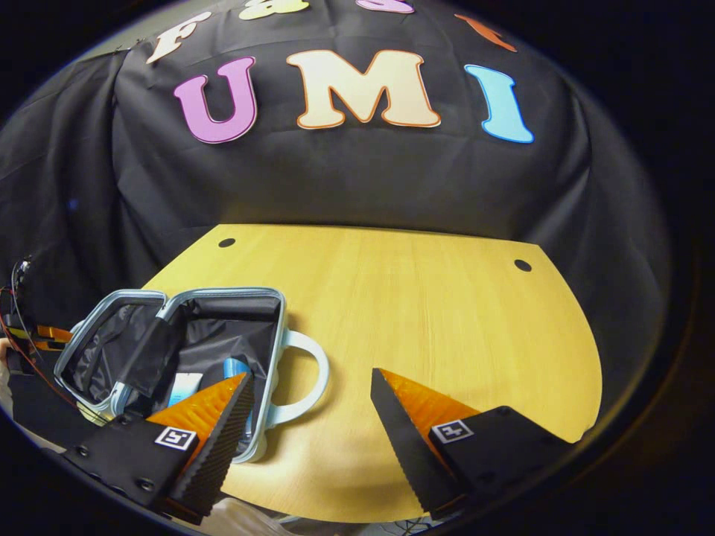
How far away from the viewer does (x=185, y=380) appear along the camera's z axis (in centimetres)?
25.3

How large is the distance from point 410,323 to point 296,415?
25.9 centimetres

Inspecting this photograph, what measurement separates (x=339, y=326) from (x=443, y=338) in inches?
7.20

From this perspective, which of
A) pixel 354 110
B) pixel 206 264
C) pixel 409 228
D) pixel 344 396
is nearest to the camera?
pixel 344 396

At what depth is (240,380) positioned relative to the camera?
118 mm

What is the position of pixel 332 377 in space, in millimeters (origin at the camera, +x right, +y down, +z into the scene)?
(-30, 180, 314)

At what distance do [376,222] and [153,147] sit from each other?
0.835 meters

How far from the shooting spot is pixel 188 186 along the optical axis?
0.615m

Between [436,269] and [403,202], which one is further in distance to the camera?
[403,202]

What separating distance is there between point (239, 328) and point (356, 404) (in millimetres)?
236

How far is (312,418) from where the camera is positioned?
0.254 meters

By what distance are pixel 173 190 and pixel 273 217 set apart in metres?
0.407

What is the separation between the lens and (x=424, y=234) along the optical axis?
2.251ft

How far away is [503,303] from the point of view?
440mm

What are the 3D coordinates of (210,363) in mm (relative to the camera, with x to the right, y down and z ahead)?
(-218, 168, 289)

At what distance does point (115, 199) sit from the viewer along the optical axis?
54.0cm

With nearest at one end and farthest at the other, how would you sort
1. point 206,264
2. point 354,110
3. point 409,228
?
point 354,110
point 206,264
point 409,228

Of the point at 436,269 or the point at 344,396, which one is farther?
the point at 436,269

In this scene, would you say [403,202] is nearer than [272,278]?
No

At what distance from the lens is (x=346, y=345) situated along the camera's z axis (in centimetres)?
36.7

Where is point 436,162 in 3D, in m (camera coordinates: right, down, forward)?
(0.222, -0.310, 0.553)

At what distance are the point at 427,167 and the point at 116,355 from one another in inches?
33.14

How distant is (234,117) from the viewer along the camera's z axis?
1.531ft
